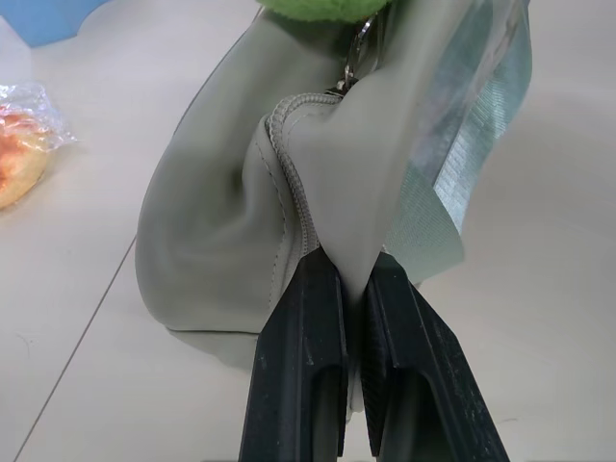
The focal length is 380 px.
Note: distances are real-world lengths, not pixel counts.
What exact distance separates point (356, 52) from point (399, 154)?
0.046 meters

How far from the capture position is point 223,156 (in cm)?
9.7

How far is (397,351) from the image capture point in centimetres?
6.1

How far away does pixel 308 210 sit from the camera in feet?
0.291

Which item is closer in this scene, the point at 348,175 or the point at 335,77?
the point at 348,175

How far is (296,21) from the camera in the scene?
105 millimetres

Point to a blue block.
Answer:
[47, 20]

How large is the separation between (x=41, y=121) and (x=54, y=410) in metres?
0.226

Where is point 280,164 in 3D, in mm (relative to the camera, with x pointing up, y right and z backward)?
(17, -7, -93)

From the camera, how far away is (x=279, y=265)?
107mm

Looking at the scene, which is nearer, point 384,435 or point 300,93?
point 384,435

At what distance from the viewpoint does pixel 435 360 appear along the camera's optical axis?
0.201 feet

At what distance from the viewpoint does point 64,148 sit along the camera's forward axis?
30.6 cm

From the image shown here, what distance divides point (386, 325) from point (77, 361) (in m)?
0.234

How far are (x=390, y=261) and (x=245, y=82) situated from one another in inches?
2.36

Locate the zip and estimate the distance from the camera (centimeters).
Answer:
(295, 184), 9.1 centimeters

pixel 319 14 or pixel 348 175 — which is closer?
pixel 348 175

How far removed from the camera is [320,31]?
107 millimetres

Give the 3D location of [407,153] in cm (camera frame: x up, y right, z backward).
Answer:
(1.6, 2.0, -7.5)
